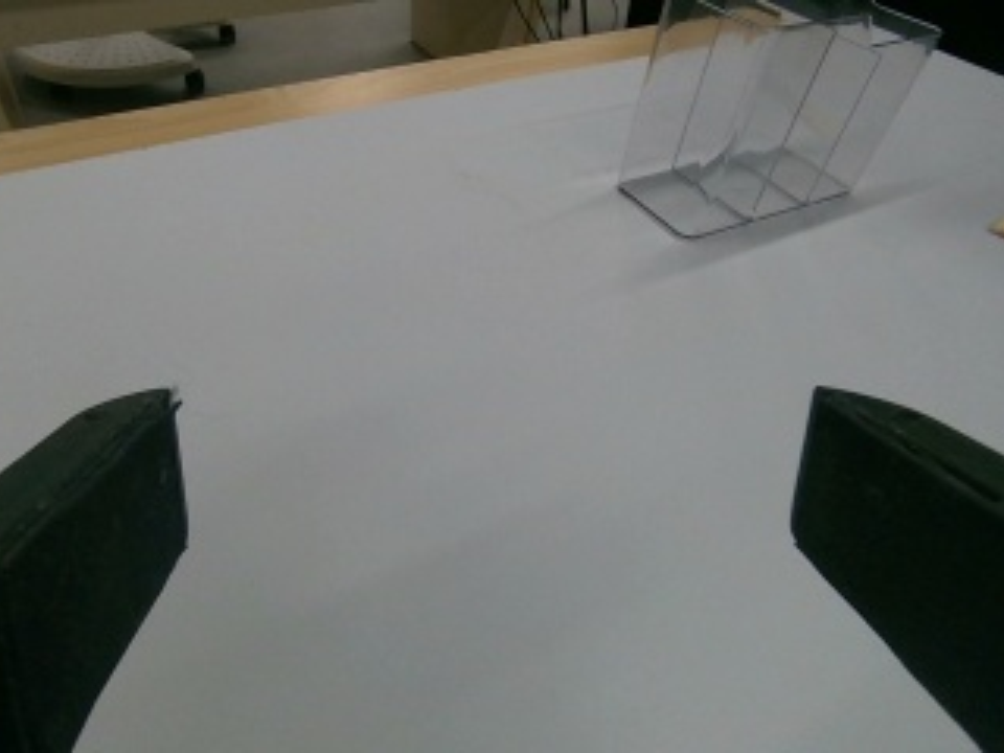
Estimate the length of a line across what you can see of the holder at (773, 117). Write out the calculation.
Real span ≈ 13.3 cm
Opposite edges: (632, 119), (892, 119)
Span in the image = 892 − 632 = 260 px
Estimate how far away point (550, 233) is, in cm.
33.9
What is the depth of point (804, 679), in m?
0.188
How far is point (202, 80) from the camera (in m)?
1.743
